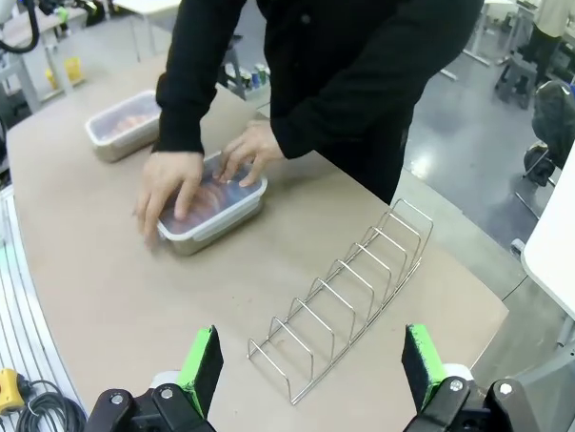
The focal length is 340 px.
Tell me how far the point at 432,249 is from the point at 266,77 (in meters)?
2.362

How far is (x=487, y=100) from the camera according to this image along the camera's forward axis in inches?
107.68

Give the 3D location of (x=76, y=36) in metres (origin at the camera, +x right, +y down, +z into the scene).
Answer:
(-2.830, -2.434, 3.607)

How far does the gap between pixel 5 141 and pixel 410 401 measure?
8.316 feet

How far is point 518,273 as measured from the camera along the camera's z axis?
1560 millimetres

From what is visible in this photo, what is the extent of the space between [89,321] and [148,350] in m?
0.114

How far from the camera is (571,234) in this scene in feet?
1.936

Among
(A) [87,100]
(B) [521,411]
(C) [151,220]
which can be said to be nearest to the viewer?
(B) [521,411]

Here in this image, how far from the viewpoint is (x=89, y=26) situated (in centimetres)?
384.9

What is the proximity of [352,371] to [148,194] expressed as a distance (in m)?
0.403

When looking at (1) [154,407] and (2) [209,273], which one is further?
(2) [209,273]

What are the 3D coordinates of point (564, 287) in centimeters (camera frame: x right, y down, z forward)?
(53.5, 13.3, 50.6)

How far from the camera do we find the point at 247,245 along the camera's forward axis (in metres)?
0.553

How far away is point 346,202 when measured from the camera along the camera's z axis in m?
0.616

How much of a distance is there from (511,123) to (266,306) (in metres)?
3.007

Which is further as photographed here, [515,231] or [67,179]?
[515,231]

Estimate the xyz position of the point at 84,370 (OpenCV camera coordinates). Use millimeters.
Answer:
(-295, 221, 405)

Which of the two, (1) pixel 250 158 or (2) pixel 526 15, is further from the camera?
(2) pixel 526 15

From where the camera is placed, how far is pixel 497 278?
60.60 inches

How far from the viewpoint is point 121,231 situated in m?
0.563

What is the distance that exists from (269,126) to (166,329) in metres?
0.352

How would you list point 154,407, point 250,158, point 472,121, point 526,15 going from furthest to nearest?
point 526,15 → point 472,121 → point 250,158 → point 154,407

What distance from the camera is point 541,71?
260.1 centimetres
